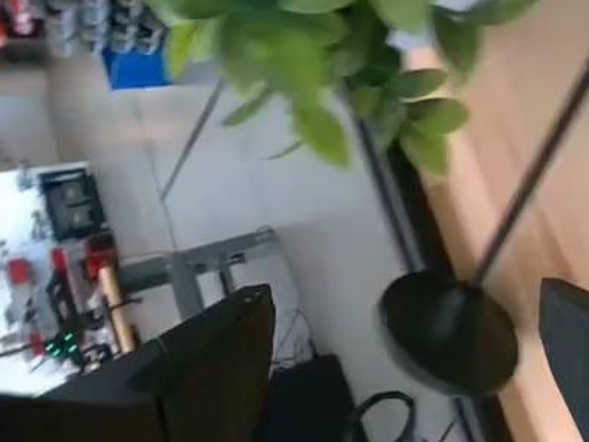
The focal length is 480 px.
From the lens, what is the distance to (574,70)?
0.529ft

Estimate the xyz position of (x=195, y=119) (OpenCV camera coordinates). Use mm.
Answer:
(-591, -619, 3040)

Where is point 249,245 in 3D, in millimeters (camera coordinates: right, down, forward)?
(-212, 121, 2453)

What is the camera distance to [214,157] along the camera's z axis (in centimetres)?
288.5

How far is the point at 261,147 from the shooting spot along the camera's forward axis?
2291mm

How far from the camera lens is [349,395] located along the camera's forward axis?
2073 mm

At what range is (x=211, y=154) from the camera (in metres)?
2.92

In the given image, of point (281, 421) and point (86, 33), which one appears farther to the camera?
point (86, 33)

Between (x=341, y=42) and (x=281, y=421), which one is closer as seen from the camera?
(x=341, y=42)

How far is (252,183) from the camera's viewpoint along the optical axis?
2478 millimetres

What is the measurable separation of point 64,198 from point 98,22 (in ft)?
9.71

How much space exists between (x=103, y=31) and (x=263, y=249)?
1.37m

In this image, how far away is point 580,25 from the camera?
0.512ft

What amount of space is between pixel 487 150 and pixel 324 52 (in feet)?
0.35

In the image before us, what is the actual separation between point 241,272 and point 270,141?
0.67 metres

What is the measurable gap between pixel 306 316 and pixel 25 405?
7.413 feet

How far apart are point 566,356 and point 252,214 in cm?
250.0

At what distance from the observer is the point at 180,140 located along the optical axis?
11.058 ft

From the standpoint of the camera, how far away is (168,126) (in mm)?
3549

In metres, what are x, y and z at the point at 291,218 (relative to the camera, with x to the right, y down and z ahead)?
(-0.007, -0.010, 2.170)

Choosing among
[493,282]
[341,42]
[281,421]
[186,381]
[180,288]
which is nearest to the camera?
[186,381]

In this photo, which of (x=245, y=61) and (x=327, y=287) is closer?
(x=245, y=61)

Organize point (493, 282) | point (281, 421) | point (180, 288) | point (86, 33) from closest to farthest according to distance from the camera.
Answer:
point (493, 282), point (281, 421), point (180, 288), point (86, 33)
